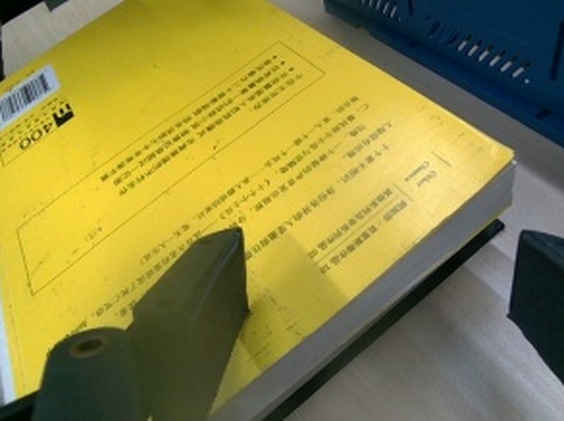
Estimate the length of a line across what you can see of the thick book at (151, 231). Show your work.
Real span ≈ 14.1 cm
Edges: (0, 359), (359, 57)
Span in pixels = √((359 − 0)² + (359 − 57)²) = 469 px
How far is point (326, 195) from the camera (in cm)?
12.2
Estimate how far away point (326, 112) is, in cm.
13.8
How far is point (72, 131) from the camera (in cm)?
17.3
